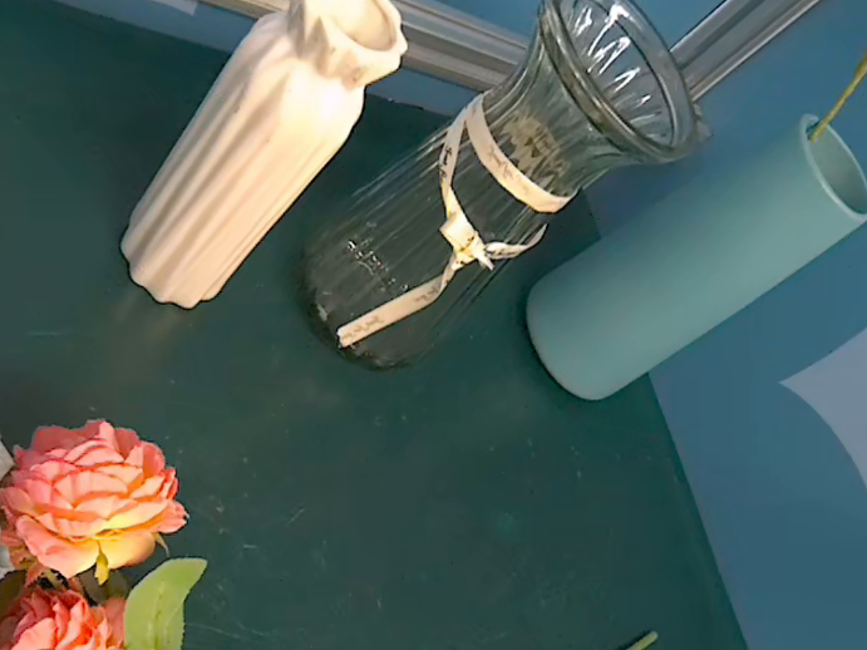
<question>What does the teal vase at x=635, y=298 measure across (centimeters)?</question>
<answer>8.0 centimetres</answer>
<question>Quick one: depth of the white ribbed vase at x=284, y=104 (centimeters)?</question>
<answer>33.8 centimetres</answer>
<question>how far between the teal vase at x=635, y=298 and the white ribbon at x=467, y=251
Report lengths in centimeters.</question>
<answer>19.2 centimetres</answer>
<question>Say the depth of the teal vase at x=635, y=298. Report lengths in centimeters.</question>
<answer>55.7 centimetres</answer>
